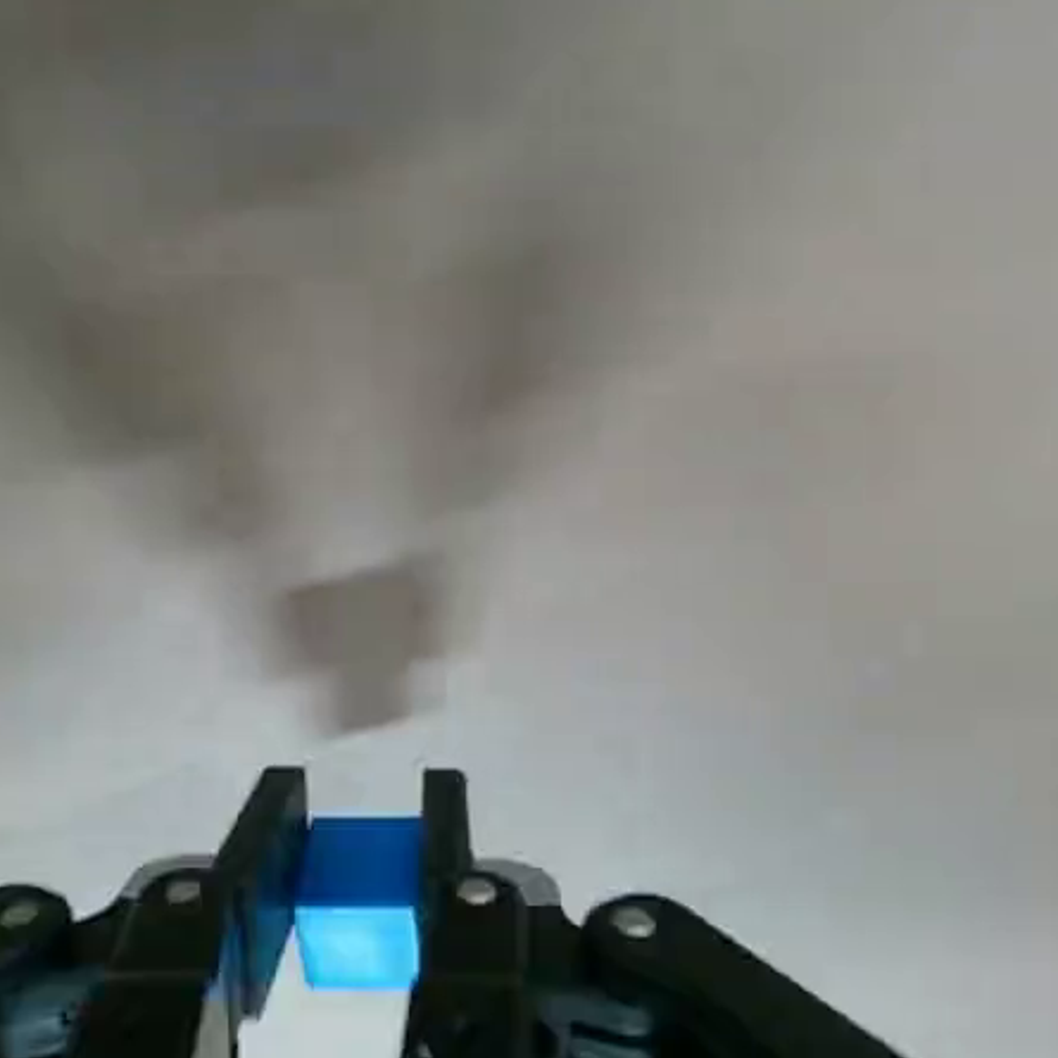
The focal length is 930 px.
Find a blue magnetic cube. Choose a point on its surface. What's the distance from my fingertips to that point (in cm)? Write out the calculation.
Where the fingertips would meet: at (364, 819), depth ≈ 15.6 cm
Blue magnetic cube: at (357, 888), depth ≈ 13.4 cm
Forward = object depth - fingertip depth = 13.4 - 15.6 = -2.2 cm
Right of the fingertips ≈ 0.0 cm
Down from the fingertips ≈ 0.3 cm
Straight-line distance = √(forward² + right² + down²) = √((-2.2)² + 0.0² + 0.3²) = 2.2 cm
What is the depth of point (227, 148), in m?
0.124
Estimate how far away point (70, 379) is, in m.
0.136
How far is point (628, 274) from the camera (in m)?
0.137
